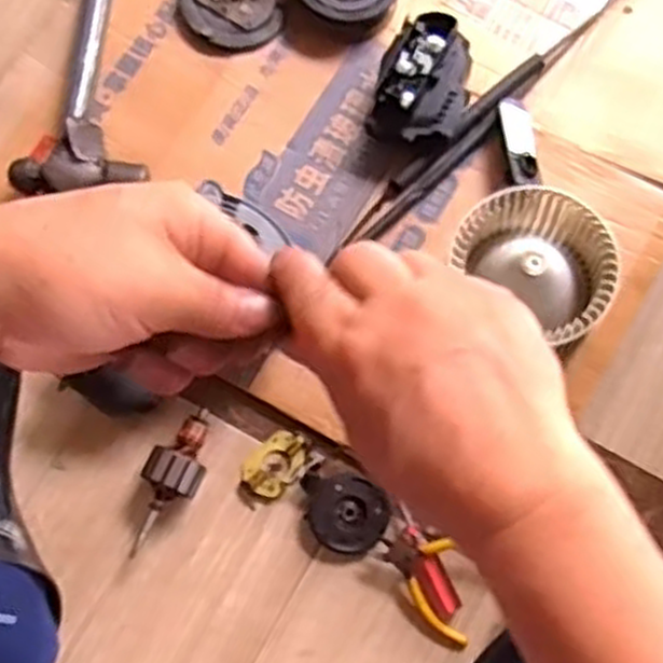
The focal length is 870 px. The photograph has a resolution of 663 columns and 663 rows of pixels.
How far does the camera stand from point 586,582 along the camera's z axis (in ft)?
0.90

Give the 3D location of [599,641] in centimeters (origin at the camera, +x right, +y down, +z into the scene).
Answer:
(8.7, 10.1, 26.9)

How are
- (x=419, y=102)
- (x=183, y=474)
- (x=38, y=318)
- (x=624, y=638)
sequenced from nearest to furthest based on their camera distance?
(x=624, y=638) → (x=38, y=318) → (x=183, y=474) → (x=419, y=102)

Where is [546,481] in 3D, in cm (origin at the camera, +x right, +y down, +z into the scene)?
(7.2, 5.1, 28.5)

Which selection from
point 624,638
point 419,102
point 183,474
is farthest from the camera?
point 419,102

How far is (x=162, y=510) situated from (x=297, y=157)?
1.179 ft

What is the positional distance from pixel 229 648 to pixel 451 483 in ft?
1.68

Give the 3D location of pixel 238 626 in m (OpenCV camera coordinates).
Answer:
(-0.080, 0.256, 0.735)

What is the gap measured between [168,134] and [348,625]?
1.603ft

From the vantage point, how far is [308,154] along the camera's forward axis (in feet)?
2.83

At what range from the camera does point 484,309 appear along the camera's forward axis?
0.998 ft

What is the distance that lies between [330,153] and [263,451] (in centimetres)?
29.9

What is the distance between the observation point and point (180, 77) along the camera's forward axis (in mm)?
877

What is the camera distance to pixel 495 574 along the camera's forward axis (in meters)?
0.29

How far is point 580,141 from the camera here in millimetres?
856

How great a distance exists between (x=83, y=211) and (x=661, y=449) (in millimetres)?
641

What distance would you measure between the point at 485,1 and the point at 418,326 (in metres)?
0.72

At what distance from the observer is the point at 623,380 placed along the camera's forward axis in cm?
80.8

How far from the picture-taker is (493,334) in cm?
30.1

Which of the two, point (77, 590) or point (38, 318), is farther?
point (77, 590)

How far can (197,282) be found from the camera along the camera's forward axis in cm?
33.0

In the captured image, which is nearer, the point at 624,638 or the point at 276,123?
the point at 624,638

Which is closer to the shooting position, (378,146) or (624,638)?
(624,638)
